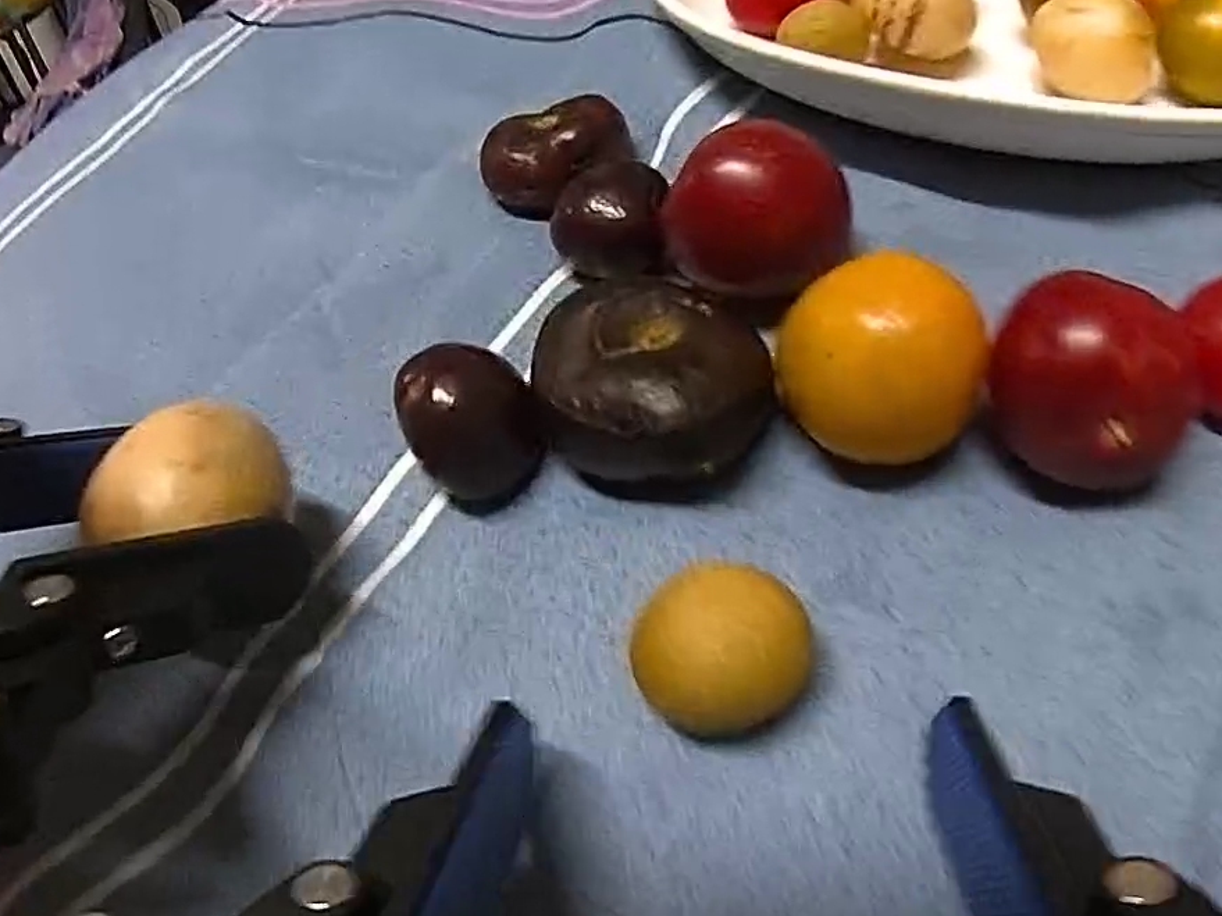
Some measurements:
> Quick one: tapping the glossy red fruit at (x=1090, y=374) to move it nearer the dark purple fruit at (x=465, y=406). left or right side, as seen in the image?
right
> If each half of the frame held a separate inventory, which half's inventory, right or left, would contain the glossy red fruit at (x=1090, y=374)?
right
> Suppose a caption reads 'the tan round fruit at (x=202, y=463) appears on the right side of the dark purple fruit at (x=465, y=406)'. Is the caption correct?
no
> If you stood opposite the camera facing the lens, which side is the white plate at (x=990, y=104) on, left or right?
left
